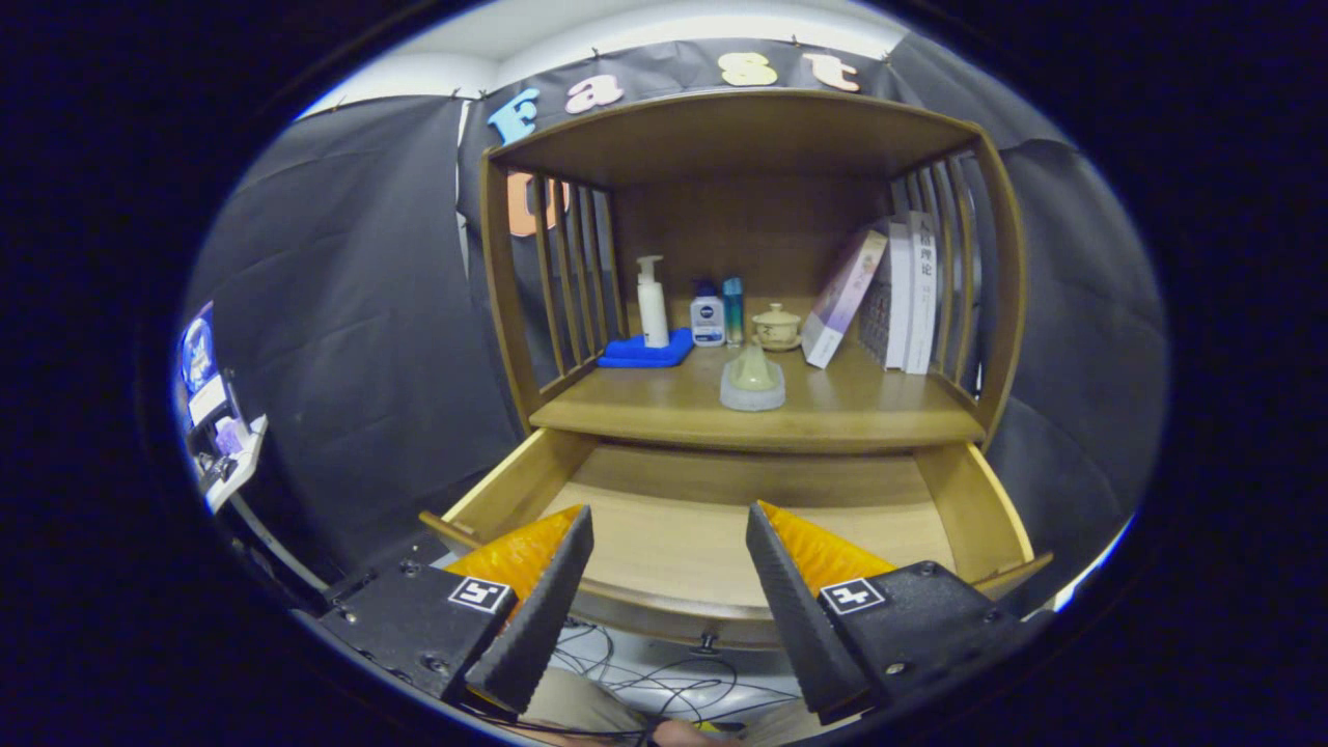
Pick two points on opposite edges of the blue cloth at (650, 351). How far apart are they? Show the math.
Real span ~ 16.2 cm
Endpoints: (598, 360), (693, 344)
Span in the image = sqrt((693 - 598)**2 + (360 - 344)**2) = 96 px
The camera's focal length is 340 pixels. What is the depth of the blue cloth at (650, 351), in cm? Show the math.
Distance = focal length * real span / span in the image = 340 * 16.2 / 96 = 57.4 cm
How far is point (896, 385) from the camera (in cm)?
35.7
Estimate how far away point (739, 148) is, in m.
0.336
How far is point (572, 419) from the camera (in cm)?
35.9
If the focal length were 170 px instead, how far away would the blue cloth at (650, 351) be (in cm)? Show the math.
Distance = focal length * real span / span in the image = 170 * 16.2 / 96 = 28.7 cm
